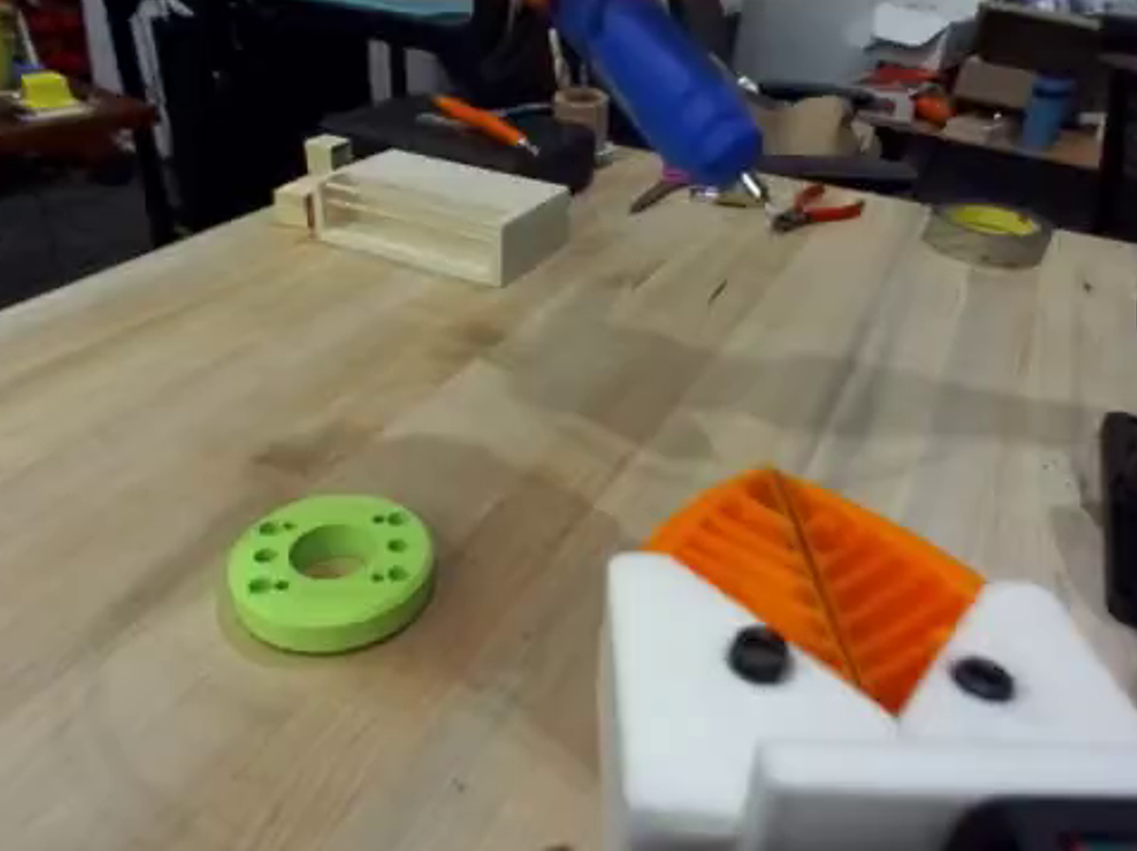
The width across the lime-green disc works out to 8.7 cm.
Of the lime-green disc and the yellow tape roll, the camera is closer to the lime-green disc.
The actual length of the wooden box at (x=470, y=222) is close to 20.8 cm.
